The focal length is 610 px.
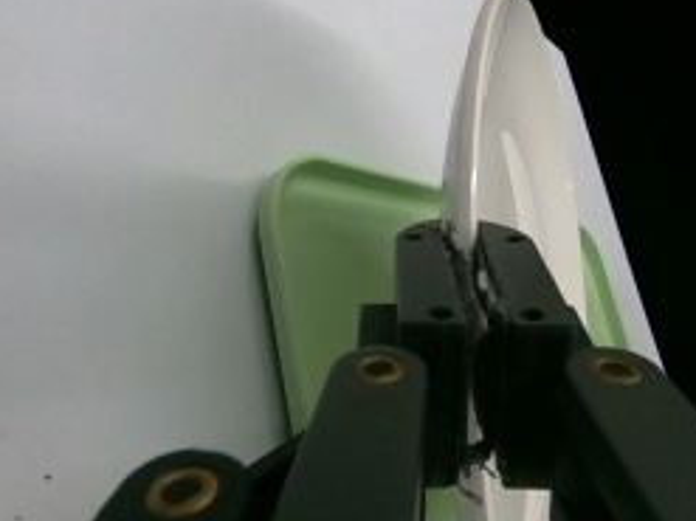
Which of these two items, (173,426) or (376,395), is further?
(173,426)

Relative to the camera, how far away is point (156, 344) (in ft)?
0.568

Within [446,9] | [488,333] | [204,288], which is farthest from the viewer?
[446,9]

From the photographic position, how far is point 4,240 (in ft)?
0.493

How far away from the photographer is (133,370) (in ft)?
0.546

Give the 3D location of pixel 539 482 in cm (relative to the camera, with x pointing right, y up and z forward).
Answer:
(2.6, -3.1, 8.3)

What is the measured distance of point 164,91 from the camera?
19.9 cm

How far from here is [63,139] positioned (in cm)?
16.9

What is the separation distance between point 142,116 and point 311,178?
0.225 ft

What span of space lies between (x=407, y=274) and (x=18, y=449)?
10.0 centimetres

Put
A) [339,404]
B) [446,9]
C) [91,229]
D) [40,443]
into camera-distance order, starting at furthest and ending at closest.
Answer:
[446,9], [91,229], [40,443], [339,404]

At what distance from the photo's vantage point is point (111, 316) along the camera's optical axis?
0.543 ft

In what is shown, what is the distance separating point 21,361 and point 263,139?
0.116 m

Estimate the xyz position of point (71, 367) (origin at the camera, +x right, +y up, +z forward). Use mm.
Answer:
(-66, -25, 154)

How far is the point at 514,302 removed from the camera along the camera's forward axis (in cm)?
8.4

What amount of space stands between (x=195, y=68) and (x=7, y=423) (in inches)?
4.98

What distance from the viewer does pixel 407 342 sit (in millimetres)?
81

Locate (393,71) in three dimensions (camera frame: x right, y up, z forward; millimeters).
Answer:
(25, 104, 330)

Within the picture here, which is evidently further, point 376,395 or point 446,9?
point 446,9

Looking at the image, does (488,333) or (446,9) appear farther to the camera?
(446,9)

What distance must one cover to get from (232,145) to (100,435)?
0.105 meters

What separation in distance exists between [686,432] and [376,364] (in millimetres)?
34

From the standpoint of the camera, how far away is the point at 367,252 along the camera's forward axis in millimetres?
260
